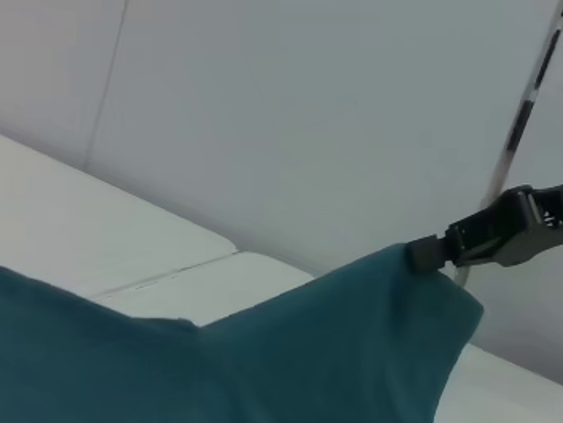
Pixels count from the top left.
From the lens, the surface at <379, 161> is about 85.3 cm away.
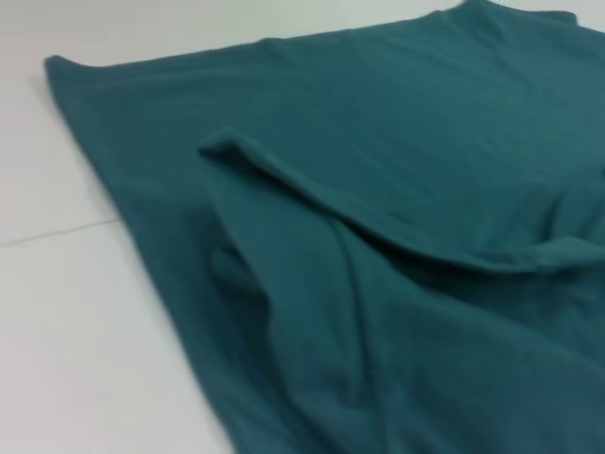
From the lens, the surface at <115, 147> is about 36.6 cm away.
